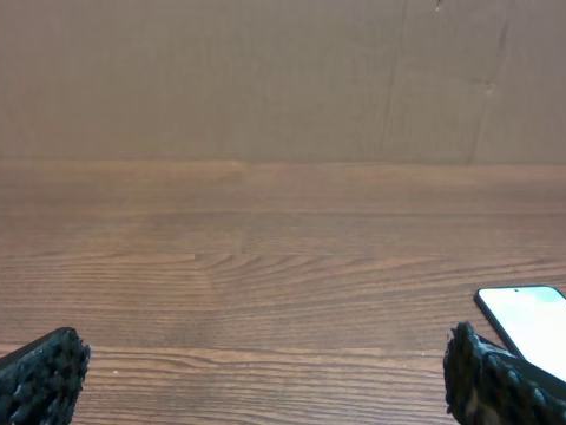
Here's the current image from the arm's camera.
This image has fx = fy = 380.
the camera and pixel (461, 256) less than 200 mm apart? no
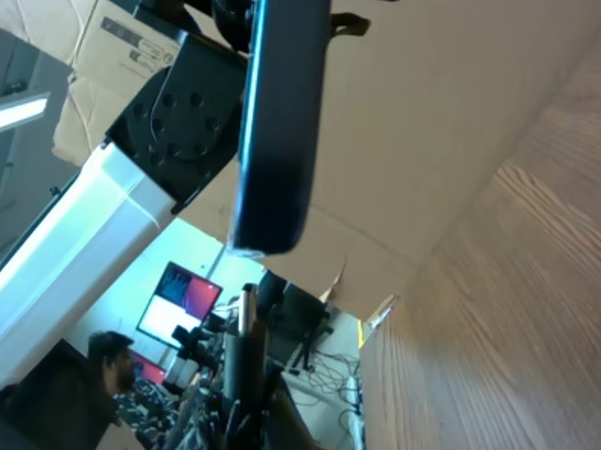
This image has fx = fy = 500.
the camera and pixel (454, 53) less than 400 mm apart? no
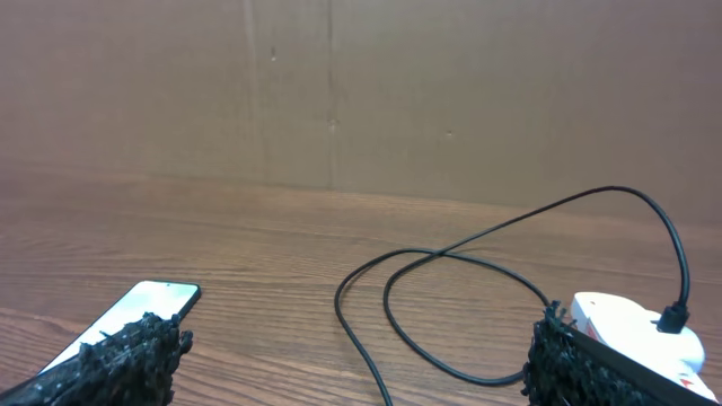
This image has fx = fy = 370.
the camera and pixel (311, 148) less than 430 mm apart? no
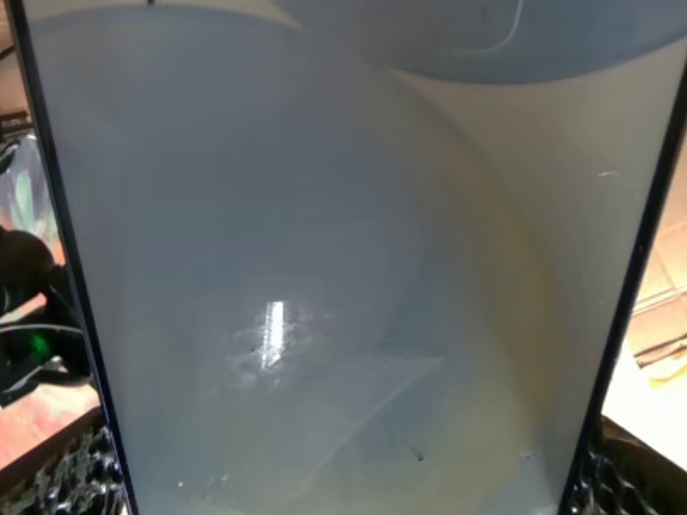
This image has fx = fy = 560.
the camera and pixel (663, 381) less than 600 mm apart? no
